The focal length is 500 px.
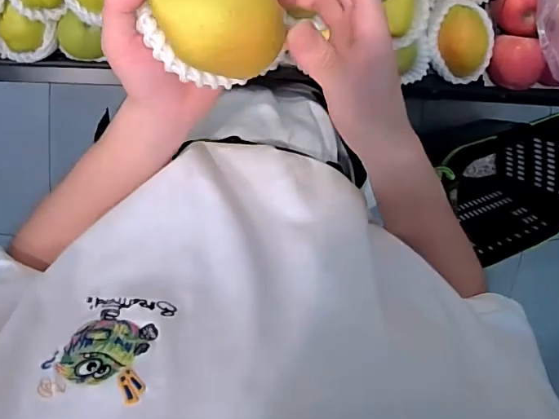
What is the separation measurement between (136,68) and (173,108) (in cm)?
4.2

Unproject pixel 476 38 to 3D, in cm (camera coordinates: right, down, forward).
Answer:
(24.1, -18.4, 53.6)

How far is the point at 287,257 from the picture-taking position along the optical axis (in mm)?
345

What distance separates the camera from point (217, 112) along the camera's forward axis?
0.509 metres

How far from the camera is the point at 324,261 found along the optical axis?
0.351 m

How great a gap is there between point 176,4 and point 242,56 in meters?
0.050

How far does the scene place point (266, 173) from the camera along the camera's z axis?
40.4 cm

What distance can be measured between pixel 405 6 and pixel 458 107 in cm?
115.6

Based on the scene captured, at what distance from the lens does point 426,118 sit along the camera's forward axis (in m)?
1.511

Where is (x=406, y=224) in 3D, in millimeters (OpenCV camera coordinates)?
(105, 15, 403)

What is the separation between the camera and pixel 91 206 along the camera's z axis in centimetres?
37.0

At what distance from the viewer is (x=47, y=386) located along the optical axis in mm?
239

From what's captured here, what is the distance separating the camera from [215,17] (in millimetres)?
267

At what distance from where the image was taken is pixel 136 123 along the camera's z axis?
13.34 inches

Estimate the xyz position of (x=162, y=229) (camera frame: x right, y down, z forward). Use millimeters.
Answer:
(-79, 14, 338)

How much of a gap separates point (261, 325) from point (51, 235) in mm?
198
